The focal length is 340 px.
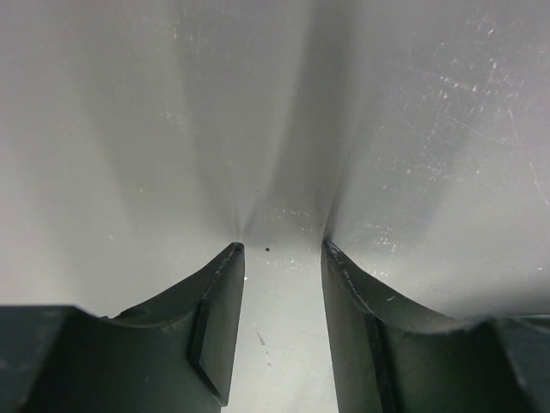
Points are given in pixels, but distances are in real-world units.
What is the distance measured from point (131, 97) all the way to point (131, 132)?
0.048 feet

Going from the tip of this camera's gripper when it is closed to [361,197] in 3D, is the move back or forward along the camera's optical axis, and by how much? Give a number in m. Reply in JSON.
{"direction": "back", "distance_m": 0.020}

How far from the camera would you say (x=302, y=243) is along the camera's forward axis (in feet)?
0.495

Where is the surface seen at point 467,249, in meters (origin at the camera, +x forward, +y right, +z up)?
(0.139, 0.079, -0.018)

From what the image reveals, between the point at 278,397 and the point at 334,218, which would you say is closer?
the point at 334,218

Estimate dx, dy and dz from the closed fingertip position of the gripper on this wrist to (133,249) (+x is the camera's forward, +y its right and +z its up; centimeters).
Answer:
(2.2, -7.6, -0.3)

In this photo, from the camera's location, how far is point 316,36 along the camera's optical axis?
0.311ft

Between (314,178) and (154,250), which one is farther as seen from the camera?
(154,250)

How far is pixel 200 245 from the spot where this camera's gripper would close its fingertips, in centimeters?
4.1

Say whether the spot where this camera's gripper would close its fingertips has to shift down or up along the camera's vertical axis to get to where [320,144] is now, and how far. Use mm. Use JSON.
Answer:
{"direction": "up", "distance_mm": 41}

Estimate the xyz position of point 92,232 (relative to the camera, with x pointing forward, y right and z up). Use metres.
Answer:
(0.167, -0.094, -0.013)

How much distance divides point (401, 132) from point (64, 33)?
0.112 meters

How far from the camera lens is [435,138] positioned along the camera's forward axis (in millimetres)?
110

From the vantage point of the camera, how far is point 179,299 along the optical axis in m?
0.084

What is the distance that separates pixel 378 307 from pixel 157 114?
96mm

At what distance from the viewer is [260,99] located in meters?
0.109

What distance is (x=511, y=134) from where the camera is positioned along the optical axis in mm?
105

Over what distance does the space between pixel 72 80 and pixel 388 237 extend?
13.3 cm

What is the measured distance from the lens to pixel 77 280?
0.650ft

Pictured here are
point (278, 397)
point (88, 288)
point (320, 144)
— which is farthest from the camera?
point (278, 397)

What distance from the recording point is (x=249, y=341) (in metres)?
0.216

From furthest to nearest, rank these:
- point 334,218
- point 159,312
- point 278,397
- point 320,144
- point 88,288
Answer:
1. point 278,397
2. point 88,288
3. point 334,218
4. point 320,144
5. point 159,312

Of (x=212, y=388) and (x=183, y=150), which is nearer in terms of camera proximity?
(x=212, y=388)

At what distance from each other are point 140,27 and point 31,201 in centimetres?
10.9

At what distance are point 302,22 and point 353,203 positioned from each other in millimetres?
67

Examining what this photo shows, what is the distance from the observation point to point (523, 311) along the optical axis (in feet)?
0.523

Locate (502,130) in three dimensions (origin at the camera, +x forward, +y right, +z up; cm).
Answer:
(10.5, 7.0, 2.4)
